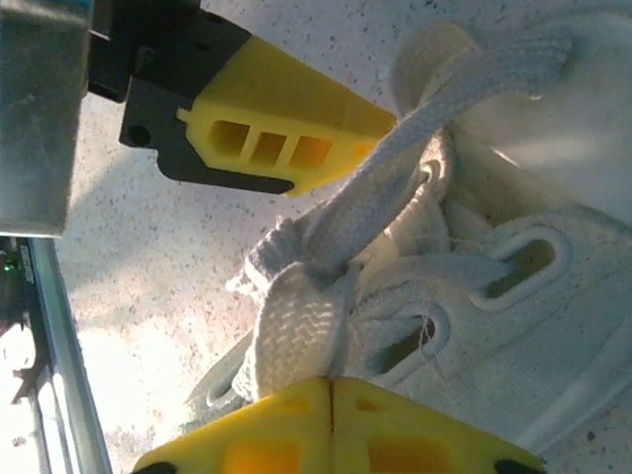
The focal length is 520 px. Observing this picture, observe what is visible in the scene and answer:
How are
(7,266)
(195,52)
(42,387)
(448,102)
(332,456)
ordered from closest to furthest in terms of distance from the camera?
(332,456) → (448,102) → (195,52) → (42,387) → (7,266)

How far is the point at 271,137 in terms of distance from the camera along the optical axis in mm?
142

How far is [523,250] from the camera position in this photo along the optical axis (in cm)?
11.2

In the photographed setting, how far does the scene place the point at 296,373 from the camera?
0.305 ft

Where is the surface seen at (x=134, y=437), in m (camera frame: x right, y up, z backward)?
(-0.106, -0.117, -0.307)

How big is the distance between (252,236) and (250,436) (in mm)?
192

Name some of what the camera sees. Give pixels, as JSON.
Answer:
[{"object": "flat white lace", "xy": [299, 315]}]

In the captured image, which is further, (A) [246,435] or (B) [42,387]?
(B) [42,387]

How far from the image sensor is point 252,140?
0.137m

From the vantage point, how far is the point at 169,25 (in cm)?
14.9

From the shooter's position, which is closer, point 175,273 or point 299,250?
point 299,250

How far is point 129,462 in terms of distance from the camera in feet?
1.005

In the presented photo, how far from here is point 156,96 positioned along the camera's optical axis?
0.127 m

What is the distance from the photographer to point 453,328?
4.58 inches

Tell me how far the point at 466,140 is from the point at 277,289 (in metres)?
0.066

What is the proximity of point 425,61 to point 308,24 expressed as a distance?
140mm

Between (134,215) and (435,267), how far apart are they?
276 mm

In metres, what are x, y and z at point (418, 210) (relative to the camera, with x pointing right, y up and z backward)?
(0.026, 0.007, -0.131)
